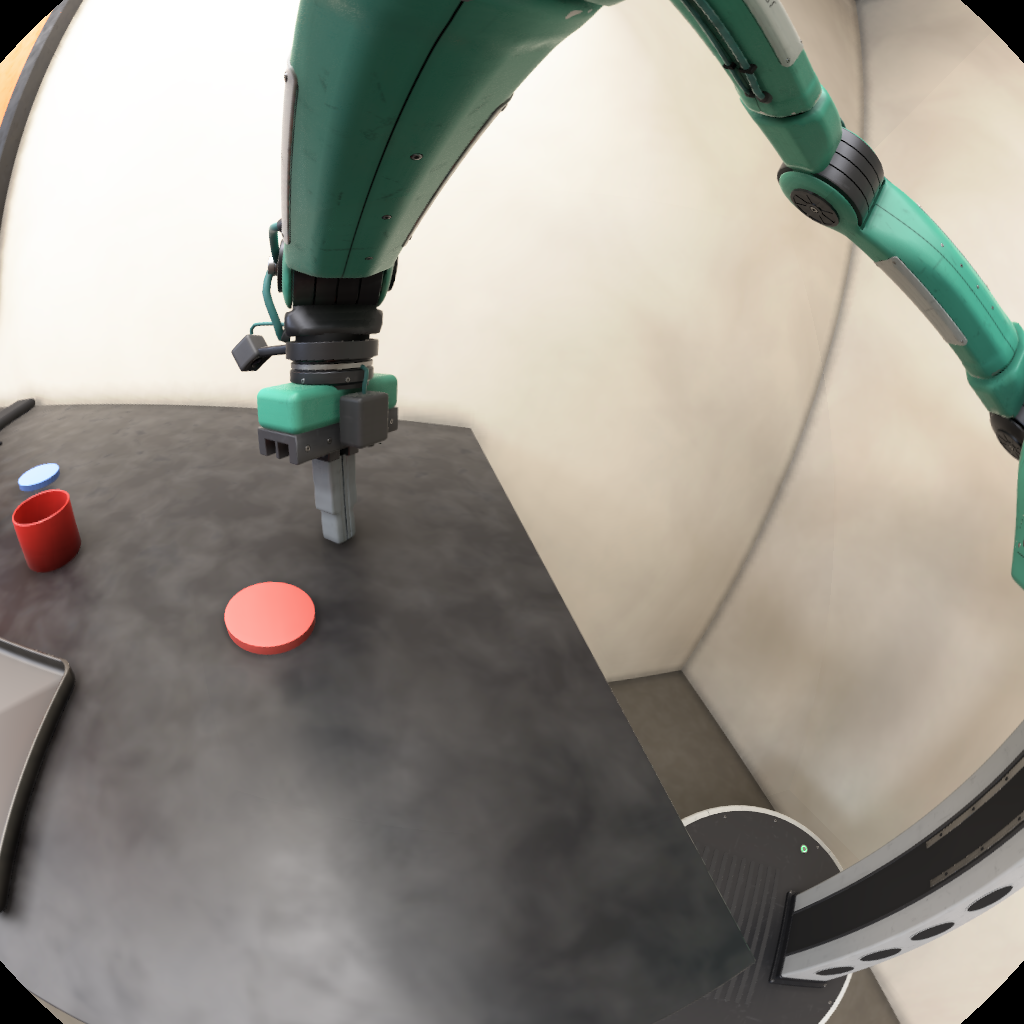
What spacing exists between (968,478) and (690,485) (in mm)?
692

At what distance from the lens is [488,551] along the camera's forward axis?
0.37 meters

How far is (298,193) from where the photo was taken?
4.53 inches

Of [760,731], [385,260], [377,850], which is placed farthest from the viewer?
[760,731]

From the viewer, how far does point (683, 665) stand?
51.87 inches

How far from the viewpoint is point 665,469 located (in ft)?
2.84

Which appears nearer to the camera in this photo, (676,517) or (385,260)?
(385,260)

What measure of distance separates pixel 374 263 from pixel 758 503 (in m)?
1.13

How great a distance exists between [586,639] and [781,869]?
779 mm

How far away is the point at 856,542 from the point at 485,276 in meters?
1.01

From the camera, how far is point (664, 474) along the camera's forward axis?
0.87 meters

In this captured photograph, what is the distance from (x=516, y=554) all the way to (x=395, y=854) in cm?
27.4

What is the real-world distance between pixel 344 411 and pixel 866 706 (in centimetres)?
117.6

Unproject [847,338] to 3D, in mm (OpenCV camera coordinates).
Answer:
(889, -460, 762)

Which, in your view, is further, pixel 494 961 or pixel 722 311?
pixel 722 311

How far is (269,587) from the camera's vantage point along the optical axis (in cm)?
24.4

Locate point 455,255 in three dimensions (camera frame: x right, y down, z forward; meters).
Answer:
(-0.089, -0.406, 0.558)

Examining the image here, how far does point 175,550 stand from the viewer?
252 mm

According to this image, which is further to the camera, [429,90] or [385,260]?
[385,260]

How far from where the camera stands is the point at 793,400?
871mm

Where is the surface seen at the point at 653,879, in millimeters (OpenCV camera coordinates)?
(67, 175, 132)

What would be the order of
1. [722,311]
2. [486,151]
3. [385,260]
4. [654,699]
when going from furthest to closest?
[654,699] → [722,311] → [486,151] → [385,260]

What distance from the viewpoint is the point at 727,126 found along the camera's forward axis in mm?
494
